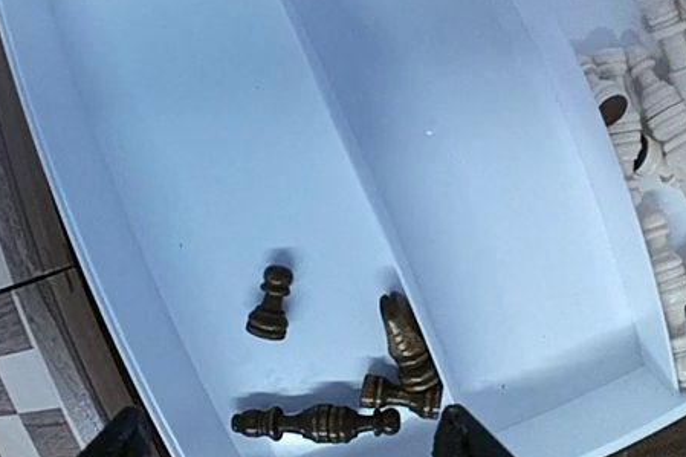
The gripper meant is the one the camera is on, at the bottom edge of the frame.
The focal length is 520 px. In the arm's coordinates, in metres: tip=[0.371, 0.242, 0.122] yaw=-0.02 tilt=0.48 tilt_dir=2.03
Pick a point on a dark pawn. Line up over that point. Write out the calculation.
Dark pawn: pixel (268, 320)
Where the gripper would land: (354, 301)
Offset right in the image ≈ -0.032 m
Offset up in the image ≈ -0.006 m
Image right, in the arm's axes = (cos(yaw), sin(yaw)) = (cos(-0.02), sin(-0.02)) = (1.000, -0.020)
Image up, in the arm's axes = (-sin(yaw), cos(yaw)) = (0.020, 1.000)
Move = offset right × image right + offset up × image up = -0.032 × (1.000, -0.020) + (-0.006) × (0.020, 1.000) = (-0.032, -0.005) m
Goal = tip + move = (0.371, 0.242) + (-0.032, -0.005) = (0.339, 0.237) m
Distance to move = √((-0.032)² + (-0.005)²) = 0.032 m
Already lined up (within 0.02 m)? 0.032 ≥ 0.02, so no
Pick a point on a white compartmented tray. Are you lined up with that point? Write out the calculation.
White compartmented tray: pixel (287, 42)
Where the gripper would land: (354, 301)
Offset right in the image ≈ -0.024 m
Offset up in the image ≈ 0.101 m
Image right, in the arm's axes = (cos(yaw), sin(yaw)) = (cos(-0.02), sin(-0.02)) = (1.000, -0.020)
Image up, in the arm's axes = (-sin(yaw), cos(yaw)) = (0.020, 1.000)
Move = offset right × image right + offset up × image up = -0.024 × (1.000, -0.020) + 0.101 × (0.020, 1.000) = (-0.022, 0.101) m
Goal = tip + move = (0.371, 0.242) + (-0.022, 0.101) = (0.349, 0.343) m
Distance to move = √((-0.022)² + 0.101²) = 0.103 m
Lined up (within 0.02 m)? 0.103 ≥ 0.02, so no
